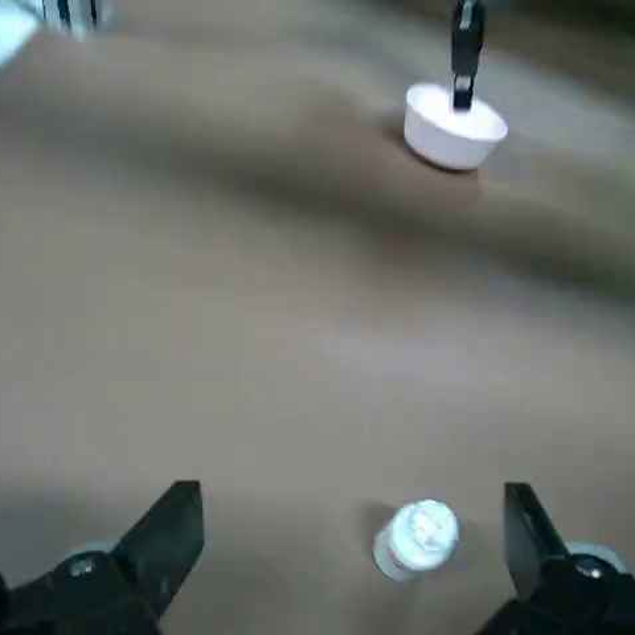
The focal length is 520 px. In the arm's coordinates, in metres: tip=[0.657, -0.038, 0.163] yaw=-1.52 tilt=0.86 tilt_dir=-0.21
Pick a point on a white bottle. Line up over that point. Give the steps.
White bottle: pixel (418, 537)
Where the gripper would land: (289, 600)
Offset right in the image ≈ 0.059 m
Offset up in the image ≈ 0.026 m
Image right, in the arm's axes = (cos(yaw), sin(yaw)) = (cos(-1.52), sin(-1.52)) = (0.051, -0.999)
Image up, in the arm's axes = (-sin(yaw), cos(yaw)) = (0.999, 0.051)
Move = offset right × image right + offset up × image up = 0.059 × (0.051, -0.999) + 0.026 × (0.999, 0.051) = (0.029, -0.058) m
Goal = tip + move = (0.657, -0.038) + (0.029, -0.058) = (0.686, -0.096) m
Length of the move = √(0.029² + (-0.058)²) = 0.065 m
Lined up before moving (within 0.02 m)? 0.065 ≥ 0.02, so no
